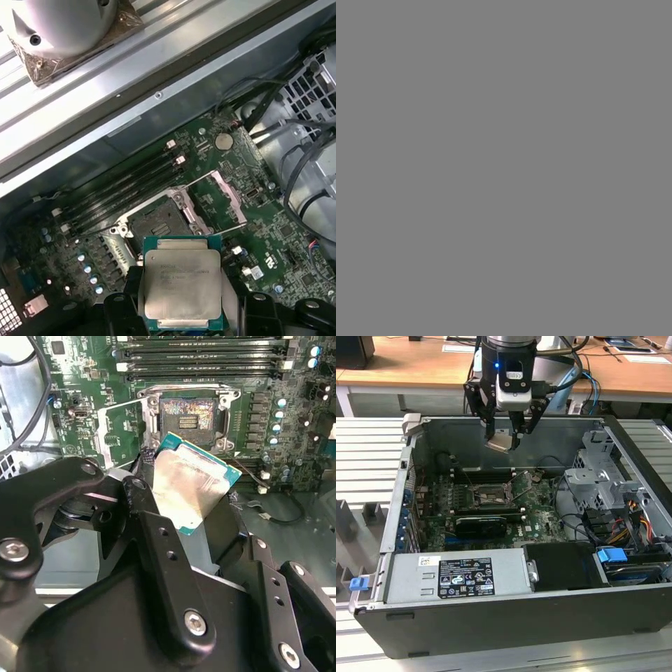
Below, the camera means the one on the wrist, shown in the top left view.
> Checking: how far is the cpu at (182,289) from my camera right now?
15.2 cm
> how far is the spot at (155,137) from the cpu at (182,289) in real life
19.0 cm
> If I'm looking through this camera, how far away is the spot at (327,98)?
26.4 cm
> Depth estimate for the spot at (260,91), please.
33.9 cm
